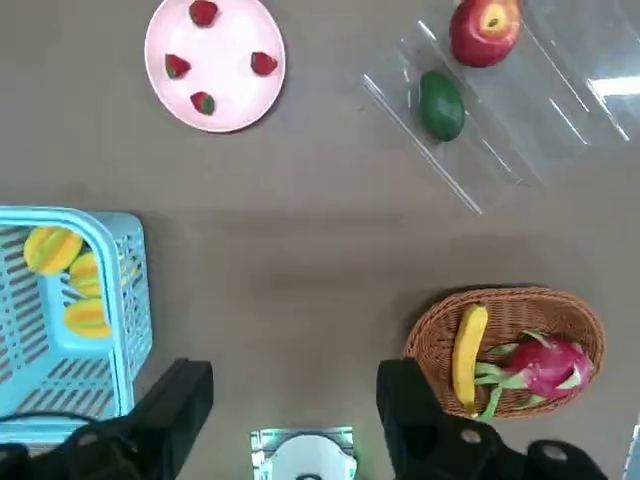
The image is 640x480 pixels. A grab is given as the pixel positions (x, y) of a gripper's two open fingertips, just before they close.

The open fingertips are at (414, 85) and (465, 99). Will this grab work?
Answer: Yes

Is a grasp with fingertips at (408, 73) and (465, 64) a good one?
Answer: No

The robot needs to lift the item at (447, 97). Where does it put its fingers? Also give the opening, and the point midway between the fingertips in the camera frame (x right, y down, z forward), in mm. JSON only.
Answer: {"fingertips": [[412, 108], [465, 105]], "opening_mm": 77, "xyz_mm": [164, -194, 546]}

